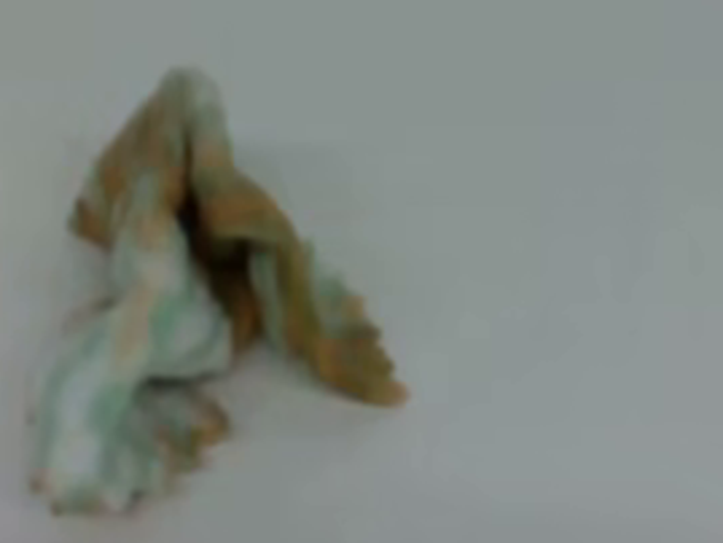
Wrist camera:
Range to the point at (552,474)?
0.300 meters from the camera.
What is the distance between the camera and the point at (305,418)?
Its depth is about 0.309 meters.
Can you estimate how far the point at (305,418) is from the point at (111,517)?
I'd say 0.051 meters.
